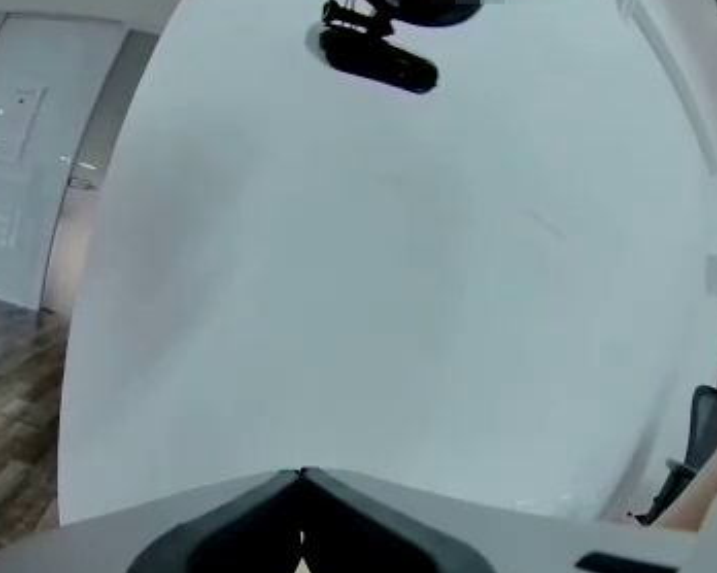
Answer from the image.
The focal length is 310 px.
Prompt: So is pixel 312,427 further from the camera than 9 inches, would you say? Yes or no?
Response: Yes

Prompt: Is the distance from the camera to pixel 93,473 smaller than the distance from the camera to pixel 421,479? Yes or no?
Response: Yes

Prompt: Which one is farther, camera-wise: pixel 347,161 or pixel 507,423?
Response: Pixel 507,423

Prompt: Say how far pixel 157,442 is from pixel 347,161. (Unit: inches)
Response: 18.2 inches

